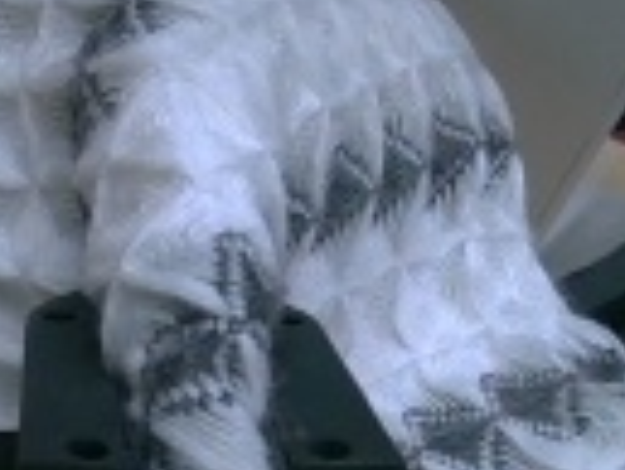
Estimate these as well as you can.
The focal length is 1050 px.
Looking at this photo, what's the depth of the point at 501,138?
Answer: That's 12.4 centimetres.
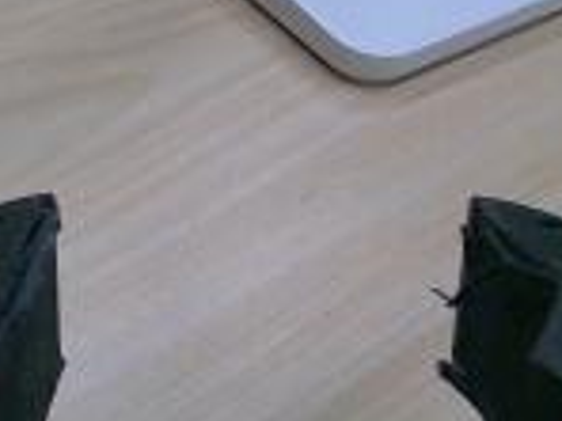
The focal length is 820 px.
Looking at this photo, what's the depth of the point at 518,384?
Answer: That's 8.8 centimetres.
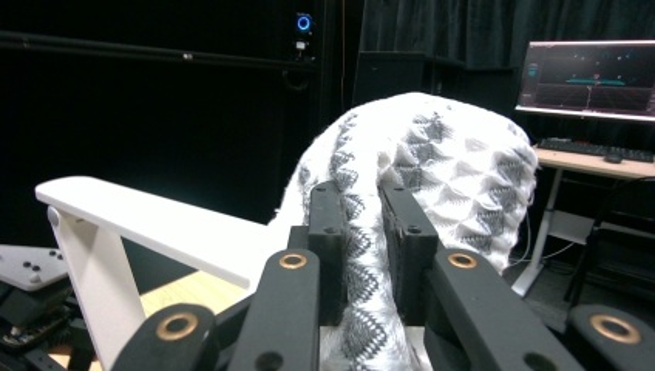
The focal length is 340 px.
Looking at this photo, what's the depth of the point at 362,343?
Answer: That's 7.6 centimetres.
